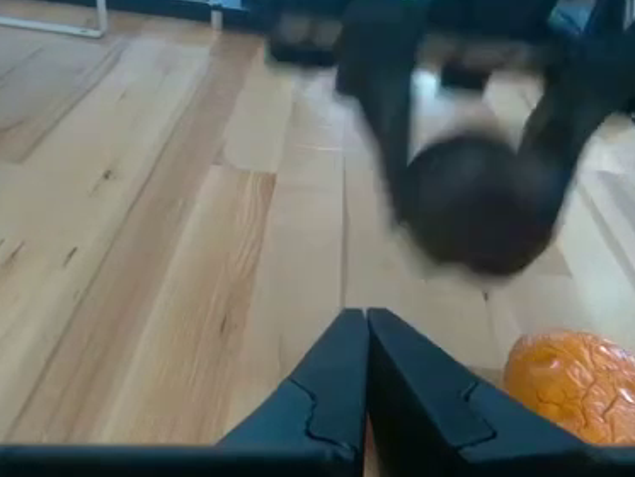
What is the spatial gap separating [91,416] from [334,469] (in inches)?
7.91

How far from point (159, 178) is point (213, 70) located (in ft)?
0.607

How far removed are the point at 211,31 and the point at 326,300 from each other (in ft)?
1.329

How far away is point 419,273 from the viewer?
299mm

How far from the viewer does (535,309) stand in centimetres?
28.5

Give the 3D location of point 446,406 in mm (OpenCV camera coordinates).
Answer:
(16, 20, 66)

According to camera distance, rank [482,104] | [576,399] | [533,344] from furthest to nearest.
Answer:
1. [482,104]
2. [533,344]
3. [576,399]

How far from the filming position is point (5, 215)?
296 millimetres

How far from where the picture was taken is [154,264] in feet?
0.915

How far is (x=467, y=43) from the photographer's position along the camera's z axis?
22.0cm

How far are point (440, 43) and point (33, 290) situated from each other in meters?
0.210

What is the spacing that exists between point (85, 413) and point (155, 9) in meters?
0.503

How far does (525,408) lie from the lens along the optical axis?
0.067m

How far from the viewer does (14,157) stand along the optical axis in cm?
34.1

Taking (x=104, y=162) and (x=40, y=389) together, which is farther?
(x=104, y=162)

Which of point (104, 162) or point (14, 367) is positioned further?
point (104, 162)

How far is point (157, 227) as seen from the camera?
0.996ft

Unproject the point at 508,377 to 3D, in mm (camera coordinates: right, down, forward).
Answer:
(71, 52, 205)

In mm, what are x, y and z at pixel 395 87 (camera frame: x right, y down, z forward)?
(29, -57, 207)

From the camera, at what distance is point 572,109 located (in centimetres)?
20.6

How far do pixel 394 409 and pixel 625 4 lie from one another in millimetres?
624

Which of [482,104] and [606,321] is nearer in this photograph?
[606,321]

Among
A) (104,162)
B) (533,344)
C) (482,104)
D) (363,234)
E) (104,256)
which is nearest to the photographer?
(533,344)
